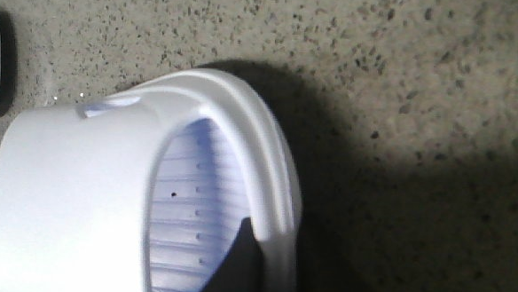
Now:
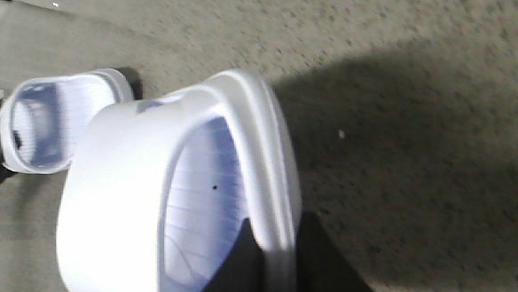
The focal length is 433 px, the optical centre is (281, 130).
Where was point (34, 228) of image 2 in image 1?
out of view
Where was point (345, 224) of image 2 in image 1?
hidden
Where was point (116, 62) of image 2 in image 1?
out of view
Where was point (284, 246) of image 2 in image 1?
moved
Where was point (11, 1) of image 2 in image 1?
out of view
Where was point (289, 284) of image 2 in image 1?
on the gripper
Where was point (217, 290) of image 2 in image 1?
on the gripper
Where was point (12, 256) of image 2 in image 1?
out of view
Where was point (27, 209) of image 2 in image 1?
out of view
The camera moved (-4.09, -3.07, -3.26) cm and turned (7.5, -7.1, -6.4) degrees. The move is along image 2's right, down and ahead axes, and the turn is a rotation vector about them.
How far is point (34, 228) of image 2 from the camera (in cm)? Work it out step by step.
In image 1: out of view, so can't triangulate
Estimated depth ≈ 58.2 cm
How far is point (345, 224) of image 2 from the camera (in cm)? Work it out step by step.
In image 1: hidden, so can't triangulate
Estimated depth ≈ 21.0 cm
